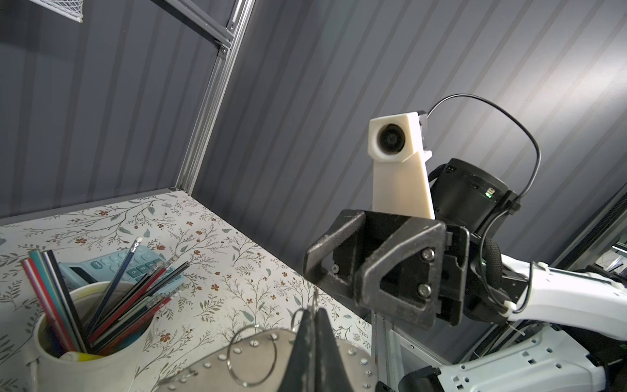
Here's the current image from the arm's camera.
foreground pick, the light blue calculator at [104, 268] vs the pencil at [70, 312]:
the pencil
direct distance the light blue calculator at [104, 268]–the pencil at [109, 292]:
0.15 metres
